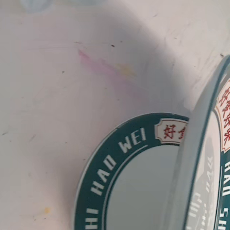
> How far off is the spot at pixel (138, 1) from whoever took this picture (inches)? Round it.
12 in
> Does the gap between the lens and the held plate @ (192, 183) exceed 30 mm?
yes
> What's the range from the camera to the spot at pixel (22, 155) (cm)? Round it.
20 cm
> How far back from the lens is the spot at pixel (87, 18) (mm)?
271 mm
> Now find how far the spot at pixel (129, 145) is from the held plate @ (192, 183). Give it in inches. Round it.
5 in
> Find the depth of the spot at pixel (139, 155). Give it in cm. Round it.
21 cm
